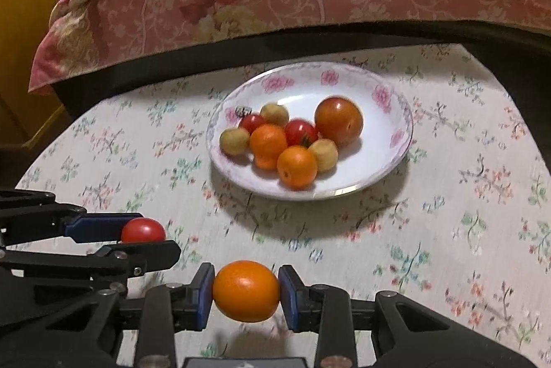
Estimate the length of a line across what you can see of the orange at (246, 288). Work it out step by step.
True size: about 2.8 cm
Endpoints: (246, 260), (246, 322)
Size in pixels = 322 - 260 = 62 px
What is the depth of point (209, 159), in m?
0.30
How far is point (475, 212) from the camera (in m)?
0.20
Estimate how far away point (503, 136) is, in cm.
22.4
